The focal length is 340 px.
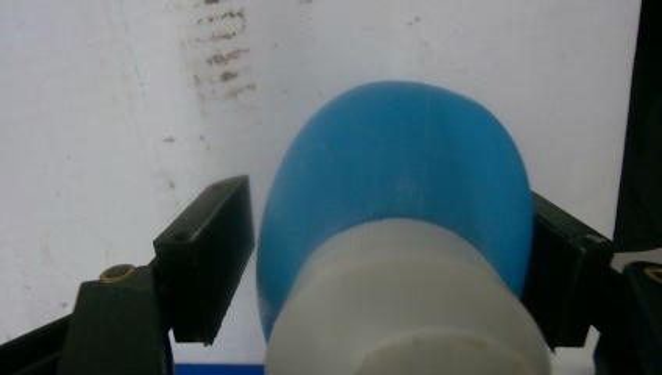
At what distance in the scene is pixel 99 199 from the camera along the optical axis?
0.807 ft

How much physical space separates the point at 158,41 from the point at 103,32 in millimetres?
37

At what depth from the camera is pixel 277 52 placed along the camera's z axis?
0.208m

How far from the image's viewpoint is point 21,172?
246 mm

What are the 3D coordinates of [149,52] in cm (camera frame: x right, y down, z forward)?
(-11.6, -8.7, 21.5)

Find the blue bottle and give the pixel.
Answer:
[398, 180]

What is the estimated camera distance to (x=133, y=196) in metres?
0.243

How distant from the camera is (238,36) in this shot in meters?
0.208

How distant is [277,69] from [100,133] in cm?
13.3

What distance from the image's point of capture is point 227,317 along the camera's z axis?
0.263 meters

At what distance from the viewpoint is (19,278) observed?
0.890 feet

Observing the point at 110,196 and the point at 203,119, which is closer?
the point at 203,119

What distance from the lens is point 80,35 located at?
0.216 m

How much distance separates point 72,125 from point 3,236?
114 millimetres

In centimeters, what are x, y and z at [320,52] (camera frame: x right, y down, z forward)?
(-0.6, -8.2, 20.6)

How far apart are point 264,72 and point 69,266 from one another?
0.714ft

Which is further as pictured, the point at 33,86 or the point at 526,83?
the point at 33,86

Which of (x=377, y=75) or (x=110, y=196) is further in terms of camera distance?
(x=110, y=196)
